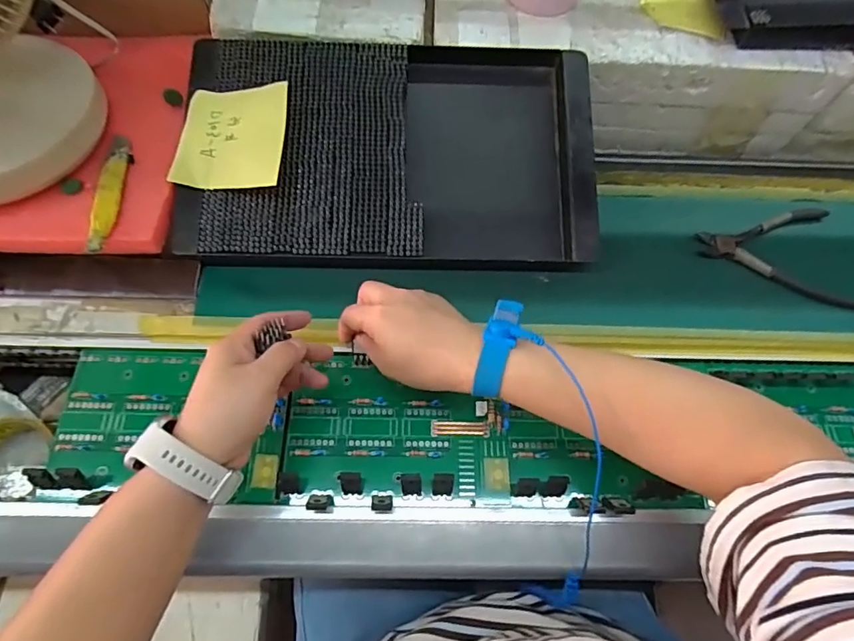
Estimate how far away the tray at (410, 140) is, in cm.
46.5
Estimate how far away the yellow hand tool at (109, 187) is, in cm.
44.3
